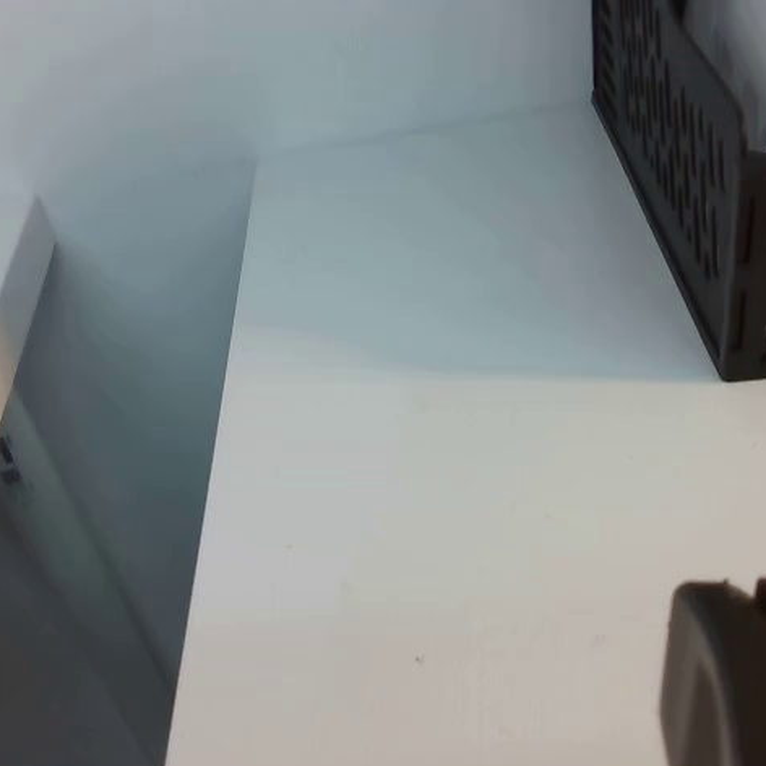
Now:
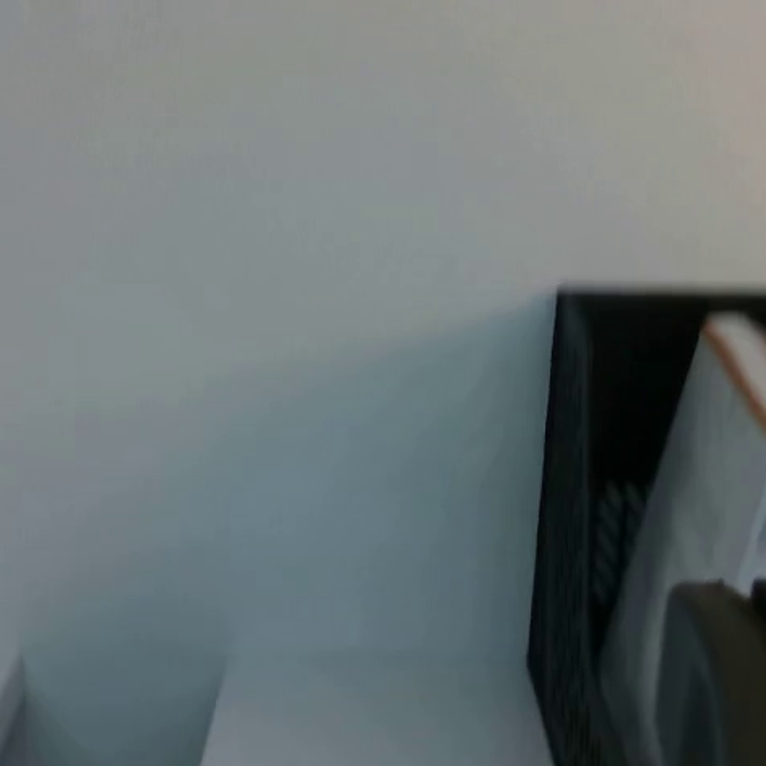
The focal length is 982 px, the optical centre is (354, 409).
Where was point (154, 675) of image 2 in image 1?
[182, 199]
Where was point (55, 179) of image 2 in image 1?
out of view
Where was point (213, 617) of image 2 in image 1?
[228, 116]
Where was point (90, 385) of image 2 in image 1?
out of view
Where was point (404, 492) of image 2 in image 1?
out of view
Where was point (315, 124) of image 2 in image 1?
out of view
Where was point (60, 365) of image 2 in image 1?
out of view
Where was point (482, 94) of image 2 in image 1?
out of view
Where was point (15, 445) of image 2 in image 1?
out of view
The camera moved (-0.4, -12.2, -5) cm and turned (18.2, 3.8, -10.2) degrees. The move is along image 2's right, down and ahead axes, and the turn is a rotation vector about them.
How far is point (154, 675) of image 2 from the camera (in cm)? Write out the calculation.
In image 1: (182, 199)
Lens distortion: small
With the camera's turn undone = (182, 199) rotated by (-18.2, -3.8, 10.2) degrees = (130, 480)
Shift in y = 480 - 675 = -195 px
Pixels from centre = 480 - 409 = 71 px
Depth = (focal length * move down - pixels from centre * move ahead) / shift = (982 * (-12.2) - 71 * (-5)) / (-195) = (-11980.4 - (-355)) / (-195) = -11625.4 / (-195) = 59.6 cm
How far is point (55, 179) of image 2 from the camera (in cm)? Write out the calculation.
In image 1: out of view, so can't triangulate
Depth ~ 48.1 cm
